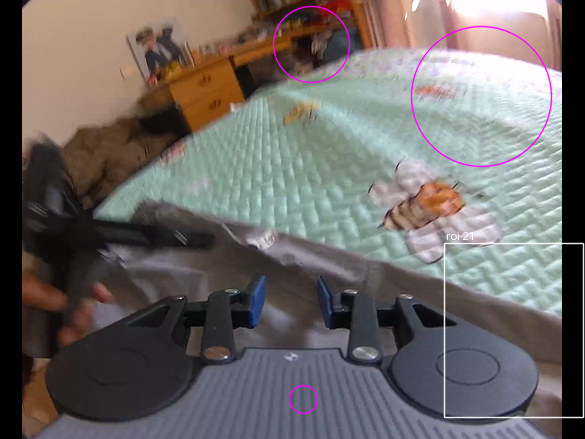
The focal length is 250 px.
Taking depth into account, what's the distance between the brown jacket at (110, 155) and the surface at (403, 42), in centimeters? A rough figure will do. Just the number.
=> 221
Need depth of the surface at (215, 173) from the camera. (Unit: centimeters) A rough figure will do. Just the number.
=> 39
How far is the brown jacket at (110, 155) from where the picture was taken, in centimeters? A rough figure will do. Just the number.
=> 92
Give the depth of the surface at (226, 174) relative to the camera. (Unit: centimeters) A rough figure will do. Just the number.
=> 38
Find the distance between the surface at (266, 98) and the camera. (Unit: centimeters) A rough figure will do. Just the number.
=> 65
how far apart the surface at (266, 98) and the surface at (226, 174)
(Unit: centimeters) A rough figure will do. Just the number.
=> 38
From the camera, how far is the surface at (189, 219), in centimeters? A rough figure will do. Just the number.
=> 28
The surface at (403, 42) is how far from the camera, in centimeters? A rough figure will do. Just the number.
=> 155
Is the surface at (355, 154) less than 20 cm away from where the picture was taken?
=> No
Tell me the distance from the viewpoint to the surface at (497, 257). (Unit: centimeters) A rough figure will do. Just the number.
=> 15
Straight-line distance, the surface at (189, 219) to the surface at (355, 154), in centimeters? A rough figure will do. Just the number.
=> 22
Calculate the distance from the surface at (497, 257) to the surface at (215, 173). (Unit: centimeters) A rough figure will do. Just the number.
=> 39
